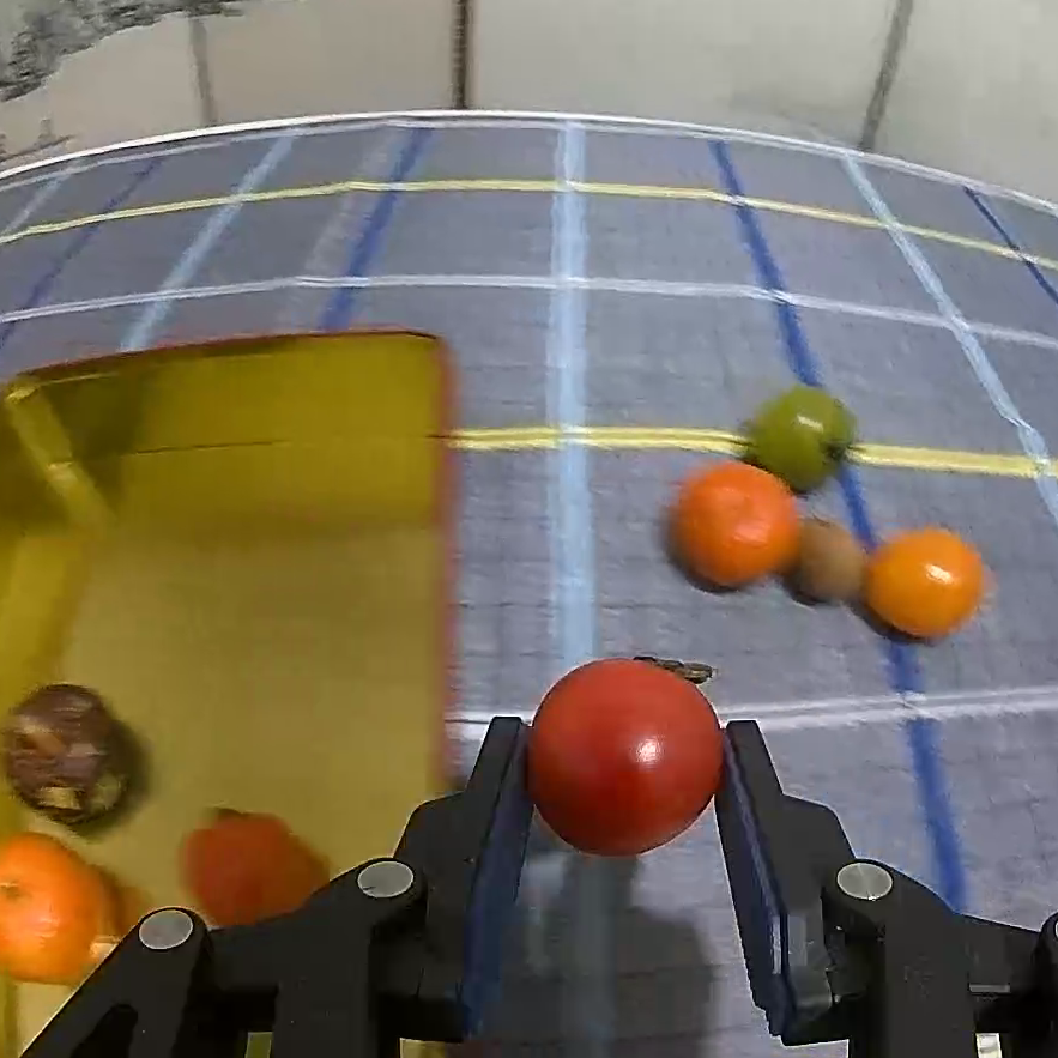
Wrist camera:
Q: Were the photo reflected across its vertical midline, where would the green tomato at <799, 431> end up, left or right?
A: Left.
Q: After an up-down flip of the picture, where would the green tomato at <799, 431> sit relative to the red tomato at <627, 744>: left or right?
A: Right.
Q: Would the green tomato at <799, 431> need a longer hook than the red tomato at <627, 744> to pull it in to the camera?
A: Yes.
